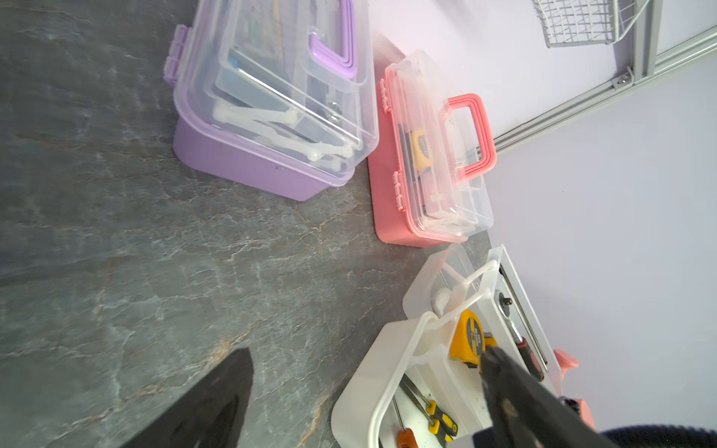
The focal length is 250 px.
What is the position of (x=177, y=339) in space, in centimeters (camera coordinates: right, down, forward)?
(-14.0, 8.5, 19.2)

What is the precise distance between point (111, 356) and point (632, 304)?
2.842ft

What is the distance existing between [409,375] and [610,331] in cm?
56.9

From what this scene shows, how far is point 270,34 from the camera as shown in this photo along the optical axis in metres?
0.186

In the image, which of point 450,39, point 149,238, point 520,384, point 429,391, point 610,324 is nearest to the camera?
point 520,384

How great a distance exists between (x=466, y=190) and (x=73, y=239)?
0.385 metres

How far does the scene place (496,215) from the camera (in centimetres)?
75.6

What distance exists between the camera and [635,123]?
0.584 meters

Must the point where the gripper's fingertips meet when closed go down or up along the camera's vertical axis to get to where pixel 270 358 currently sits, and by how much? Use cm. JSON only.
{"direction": "down", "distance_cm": 6.9}

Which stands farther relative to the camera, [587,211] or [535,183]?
[535,183]

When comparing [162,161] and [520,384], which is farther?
[162,161]

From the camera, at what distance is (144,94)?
0.221 metres

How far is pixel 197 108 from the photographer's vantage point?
6.87 inches

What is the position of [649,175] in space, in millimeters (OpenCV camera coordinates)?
(646, -95, 563)

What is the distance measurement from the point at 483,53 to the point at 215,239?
545 millimetres

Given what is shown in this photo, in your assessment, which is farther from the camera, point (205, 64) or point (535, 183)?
point (535, 183)

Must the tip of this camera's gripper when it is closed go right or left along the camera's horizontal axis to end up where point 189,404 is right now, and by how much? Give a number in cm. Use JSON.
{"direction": "left", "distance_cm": 4.6}

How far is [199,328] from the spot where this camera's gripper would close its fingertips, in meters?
0.172

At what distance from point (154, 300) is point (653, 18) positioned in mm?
772

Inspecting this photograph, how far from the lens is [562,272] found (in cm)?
64.2

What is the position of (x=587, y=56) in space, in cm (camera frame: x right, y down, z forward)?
(46.9, -32.0, 52.0)

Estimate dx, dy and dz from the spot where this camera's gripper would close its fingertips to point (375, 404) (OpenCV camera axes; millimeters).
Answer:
(12, 97, 120)

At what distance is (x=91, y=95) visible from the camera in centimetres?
19.6

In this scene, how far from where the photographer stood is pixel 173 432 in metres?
0.059

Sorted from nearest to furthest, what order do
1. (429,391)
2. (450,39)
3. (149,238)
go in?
1. (149,238)
2. (429,391)
3. (450,39)

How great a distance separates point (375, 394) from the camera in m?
0.229

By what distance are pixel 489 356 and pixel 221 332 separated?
209 millimetres
